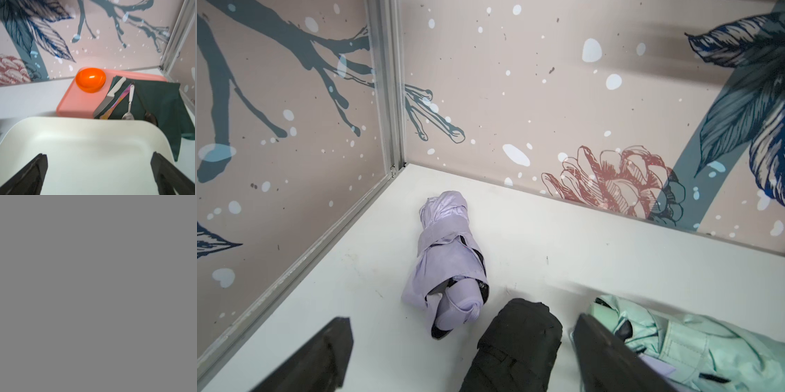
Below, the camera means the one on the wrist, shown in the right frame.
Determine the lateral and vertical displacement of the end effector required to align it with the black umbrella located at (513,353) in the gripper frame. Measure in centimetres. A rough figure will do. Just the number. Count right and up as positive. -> [4, -13]
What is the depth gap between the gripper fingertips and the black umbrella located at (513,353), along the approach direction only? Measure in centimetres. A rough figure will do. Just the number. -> 6
